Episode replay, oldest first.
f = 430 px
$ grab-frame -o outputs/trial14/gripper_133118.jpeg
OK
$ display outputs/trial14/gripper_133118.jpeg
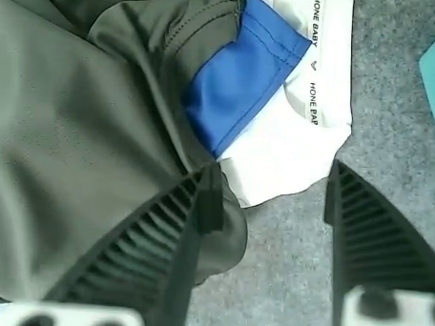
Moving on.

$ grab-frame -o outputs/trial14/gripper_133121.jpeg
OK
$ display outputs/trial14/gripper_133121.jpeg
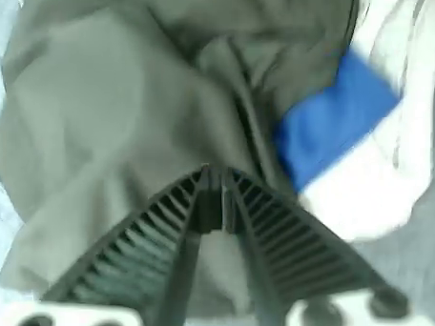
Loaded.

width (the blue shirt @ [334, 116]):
40 millimeters.
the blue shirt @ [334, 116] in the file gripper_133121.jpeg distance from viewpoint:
255 millimeters.
